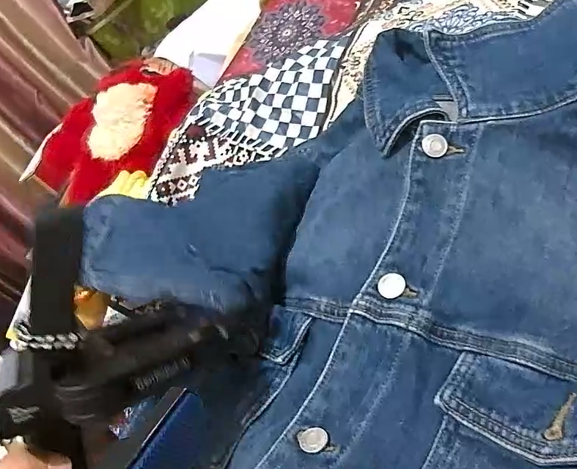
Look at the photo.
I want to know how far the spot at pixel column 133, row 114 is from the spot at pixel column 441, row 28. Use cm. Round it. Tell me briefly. Best guess: 50 cm.
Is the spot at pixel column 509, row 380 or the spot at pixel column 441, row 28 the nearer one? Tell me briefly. Going with the spot at pixel column 509, row 380.
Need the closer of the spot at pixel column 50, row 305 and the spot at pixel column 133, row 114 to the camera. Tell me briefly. The spot at pixel column 50, row 305 is closer to the camera.
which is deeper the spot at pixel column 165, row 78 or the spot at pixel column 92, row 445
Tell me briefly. I'd go with the spot at pixel column 165, row 78.
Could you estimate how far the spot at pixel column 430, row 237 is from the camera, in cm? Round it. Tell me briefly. I'd estimate 26 cm.
